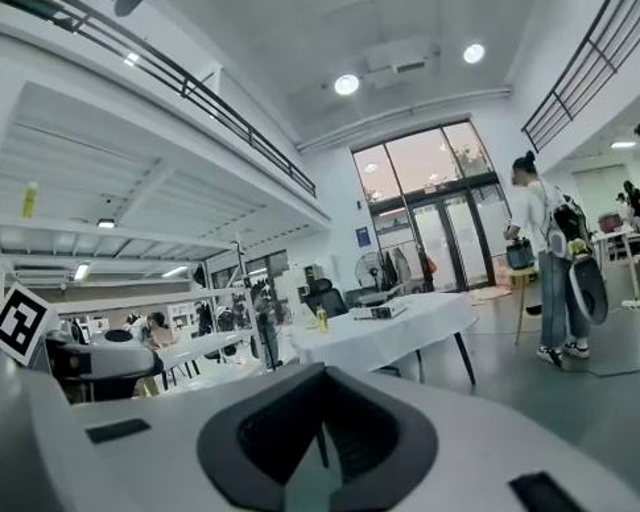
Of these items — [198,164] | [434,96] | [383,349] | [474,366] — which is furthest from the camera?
[434,96]

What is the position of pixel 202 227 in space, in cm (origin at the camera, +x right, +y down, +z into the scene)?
(-237.0, -58.8, 367.5)

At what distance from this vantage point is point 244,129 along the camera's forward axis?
2.787 meters

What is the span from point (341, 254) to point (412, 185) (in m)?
2.583

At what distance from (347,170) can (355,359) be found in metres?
5.066

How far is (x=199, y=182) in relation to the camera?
94.52 inches

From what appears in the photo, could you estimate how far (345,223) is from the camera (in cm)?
500.1

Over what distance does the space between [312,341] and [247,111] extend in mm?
4153

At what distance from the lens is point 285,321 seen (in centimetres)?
548.1

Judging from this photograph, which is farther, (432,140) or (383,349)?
(432,140)

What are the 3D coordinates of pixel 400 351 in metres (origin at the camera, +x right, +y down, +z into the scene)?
(0.443, 0.525, 0.976)

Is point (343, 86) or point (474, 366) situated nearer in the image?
point (474, 366)

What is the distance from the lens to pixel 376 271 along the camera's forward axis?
155.80 inches

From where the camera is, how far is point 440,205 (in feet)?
14.617

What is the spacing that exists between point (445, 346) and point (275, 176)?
124.18 inches

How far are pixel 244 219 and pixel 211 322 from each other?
219.9 centimetres

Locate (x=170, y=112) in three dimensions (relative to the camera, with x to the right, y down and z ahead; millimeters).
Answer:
(-1327, -1290, 1314)

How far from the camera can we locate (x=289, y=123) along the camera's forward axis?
14.953 ft

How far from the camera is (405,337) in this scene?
1003 mm

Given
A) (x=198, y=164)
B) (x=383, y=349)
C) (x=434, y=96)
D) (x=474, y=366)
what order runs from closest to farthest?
(x=383, y=349) < (x=474, y=366) < (x=198, y=164) < (x=434, y=96)

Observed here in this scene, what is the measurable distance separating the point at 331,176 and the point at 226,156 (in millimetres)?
3698

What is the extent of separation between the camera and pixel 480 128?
3.889 m

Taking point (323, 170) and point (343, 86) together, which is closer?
point (343, 86)
